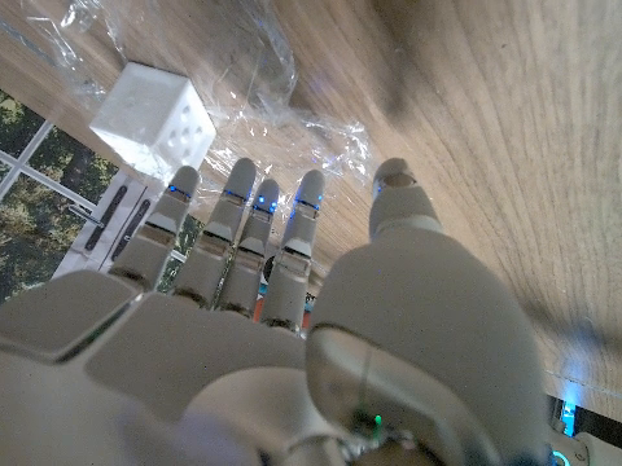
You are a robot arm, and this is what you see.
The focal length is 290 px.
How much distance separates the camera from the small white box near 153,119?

17.7cm

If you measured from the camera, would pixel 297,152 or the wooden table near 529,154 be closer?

the wooden table near 529,154

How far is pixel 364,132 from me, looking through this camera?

17.0cm

